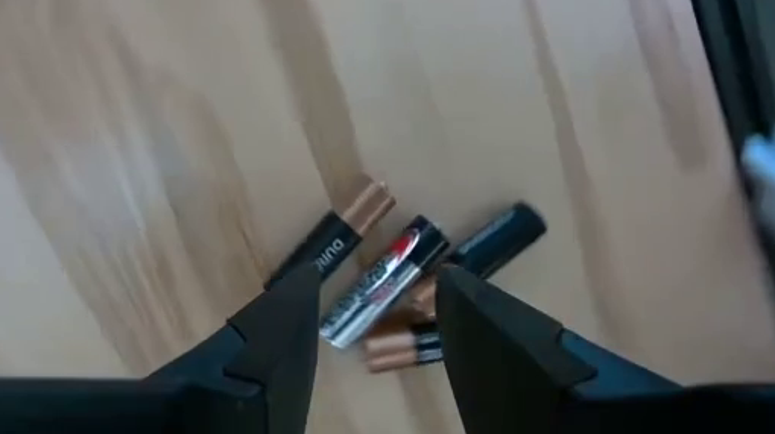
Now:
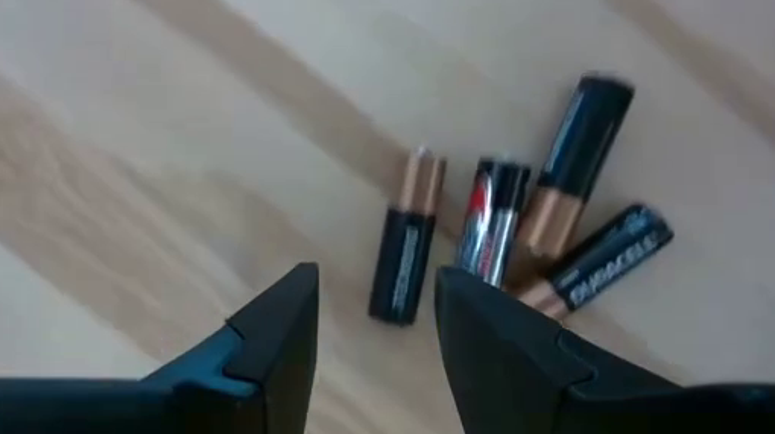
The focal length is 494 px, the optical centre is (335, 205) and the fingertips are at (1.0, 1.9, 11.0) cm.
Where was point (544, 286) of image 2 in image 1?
[408, 336]
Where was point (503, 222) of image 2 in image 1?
[409, 272]
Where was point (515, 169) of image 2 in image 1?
[441, 238]
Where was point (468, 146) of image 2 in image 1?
[414, 201]
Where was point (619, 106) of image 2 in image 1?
[530, 236]
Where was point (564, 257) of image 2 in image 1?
[434, 321]
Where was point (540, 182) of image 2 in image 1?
[449, 258]
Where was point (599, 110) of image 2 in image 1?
[517, 231]
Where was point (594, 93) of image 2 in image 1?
[521, 217]
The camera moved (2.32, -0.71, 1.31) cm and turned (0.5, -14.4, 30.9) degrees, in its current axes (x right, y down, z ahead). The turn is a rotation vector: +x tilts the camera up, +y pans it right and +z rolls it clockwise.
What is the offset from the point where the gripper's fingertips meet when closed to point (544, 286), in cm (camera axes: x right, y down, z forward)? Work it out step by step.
In image 1: (408, 336)
Lens distortion: small
Without the rotation = (408, 336) rotated by (-0.5, 14.4, -30.9) degrees = (603, 256)
Disparity in x = 603 − 544 = 59 px
Pixels from centre = 603 − 335 = 268 px
Depth = (focal length × move right − pixels from centre × move ahead) ÷ disparity = (494 × 2.32 − 268 × 1.31) ÷ 59 = (1146.08 − 351.08) ÷ 59 = 795 ÷ 59 = 13.5 cm
Right of the camera = (x − centre x) × depth ÷ focal length = (544 − 335) × 13.5 ÷ 494 = 5.7 cm
Down from the camera = (y − centre y) × depth ÷ focal length = (286 − 205) × 13.5 ÷ 494 = 2.2 cm
Offset = (right, down, depth) − fingertips = (5.7, 2.2, 13.5) − (1.0, 1.9, 11.0) = (4.7, 0.3, 2.5) cm
Between the fingers? no
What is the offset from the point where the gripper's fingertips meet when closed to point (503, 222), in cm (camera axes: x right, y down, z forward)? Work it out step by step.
In image 1: (409, 272)
Lens distortion: small
Without the rotation = (409, 272) rotated by (-0.5, 14.4, -30.9) degrees = (566, 196)
Disparity in x = 566 − 503 = 63 px
Pixels from centre = 566 − 335 = 231 px
Depth = (focal length × move right − pixels from centre × move ahead) ÷ disparity = (494 × 2.32 − 231 × 1.31) ÷ 63 = (1146.08 − 302.61) ÷ 63 = 843.47 ÷ 63 = 13.4 cm
Right of the camera = (x − centre x) × depth ÷ focal length = (503 − 335) × 13.4 ÷ 494 = 4.6 cm
Down from the camera = (y − centre y) × depth ÷ focal length = (222 − 205) × 13.4 ÷ 494 = 0.5 cm
Offset = (right, down, depth) − fingertips = (4.6, 0.5, 13.4) − (1.0, 1.9, 11.0) = (3.6, -1.4, 2.4) cm
Between the fingers? no
